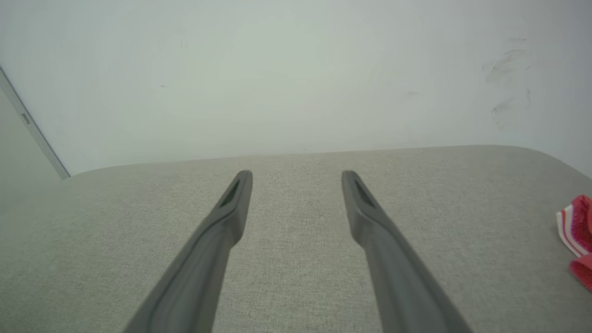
The spot at pixel (212,275) lies at roughly 6 cm from the camera.
Between the spot at pixel (338,302) and the spot at pixel (505,39), the distance is 61 cm.
The actual distance between the spot at pixel (125,16) and the spot at pixel (212,275) is close to 77 cm.
The range from the camera to the spot at pixel (505,39) is 45 cm.
Comparing the spot at pixel (234,162) and the spot at pixel (338,302), the more distant object is the spot at pixel (234,162).
Relative to the camera, the spot at pixel (282,269) sits at a depth of 22 cm.
